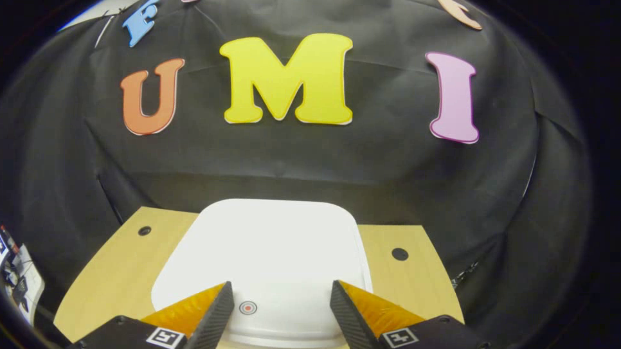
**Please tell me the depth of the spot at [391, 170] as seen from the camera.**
Around 54.2 cm.

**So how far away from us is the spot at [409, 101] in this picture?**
Around 46.3 cm.

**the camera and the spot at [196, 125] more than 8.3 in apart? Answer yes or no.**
Yes.

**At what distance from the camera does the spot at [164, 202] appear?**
Around 63.3 cm.

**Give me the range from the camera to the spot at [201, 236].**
Around 18.6 cm.

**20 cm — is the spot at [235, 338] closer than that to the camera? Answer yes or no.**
Yes.

